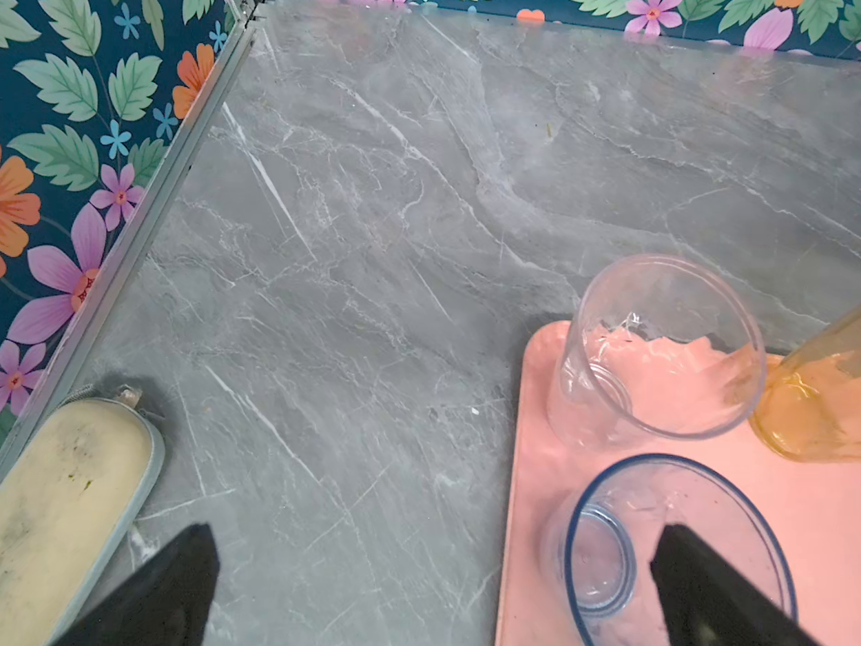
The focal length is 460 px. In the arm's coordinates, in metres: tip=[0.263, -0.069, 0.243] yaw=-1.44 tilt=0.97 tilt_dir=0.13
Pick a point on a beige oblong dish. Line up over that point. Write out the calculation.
Beige oblong dish: pixel (4, 598)
Where the gripper would land: (441, 552)
Gap right in the picture: about -0.244 m
Gap up in the picture: about -0.021 m
Picture right, in the arm's axes = (cos(yaw), sin(yaw)) = (cos(-1.44), sin(-1.44)) = (0.130, -0.991)
Picture up, in the arm's axes = (-sin(yaw), cos(yaw)) = (0.991, 0.130)
Move = gap right * picture right + gap up * picture up = -0.244 * (0.130, -0.991) + (-0.021) * (0.991, 0.130) = (-0.053, 0.239) m
Goal = tip + move = (0.263, -0.069) + (-0.053, 0.239) = (0.210, 0.170) m
Distance to move = sqrt((-0.053)^2 + 0.239^2) = 0.245 m
Lined up already (within 0.02 m)? 0.245 >= 0.02, so no
